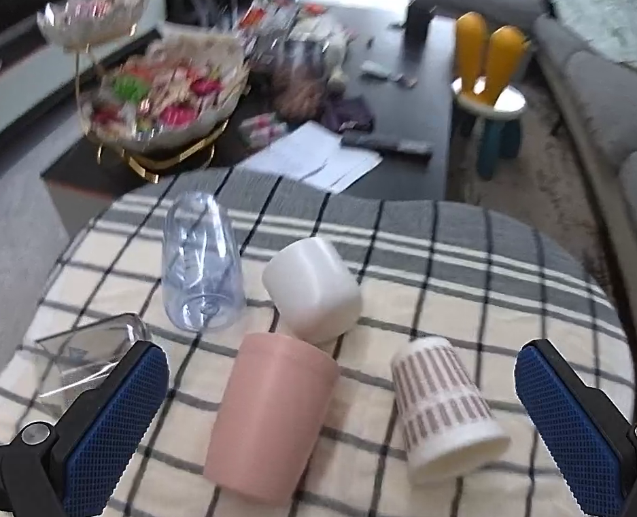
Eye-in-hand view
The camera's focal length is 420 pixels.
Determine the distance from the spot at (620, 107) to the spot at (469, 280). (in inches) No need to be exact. 40
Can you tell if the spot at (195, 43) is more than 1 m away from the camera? no
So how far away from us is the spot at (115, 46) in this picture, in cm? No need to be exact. 166
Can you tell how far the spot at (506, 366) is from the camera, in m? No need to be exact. 0.33
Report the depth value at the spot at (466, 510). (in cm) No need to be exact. 25
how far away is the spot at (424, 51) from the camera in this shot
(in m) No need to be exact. 1.07
